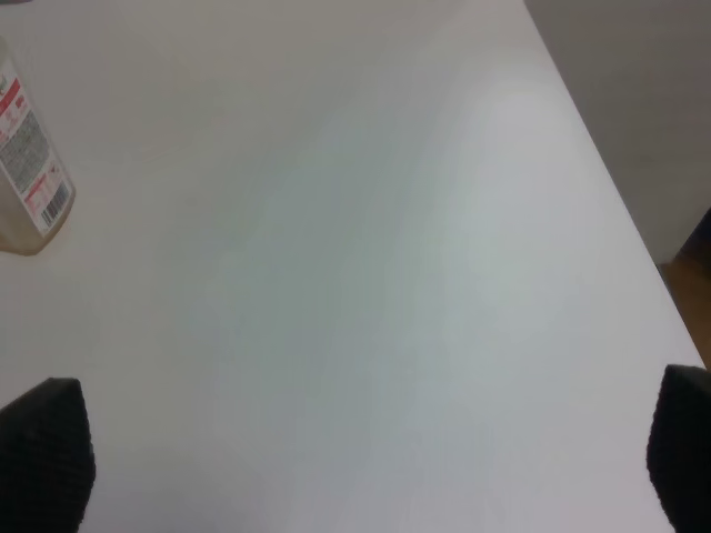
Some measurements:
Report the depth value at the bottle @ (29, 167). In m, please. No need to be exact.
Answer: approx. 0.39m
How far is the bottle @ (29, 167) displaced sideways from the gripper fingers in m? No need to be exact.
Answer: 0.19m left
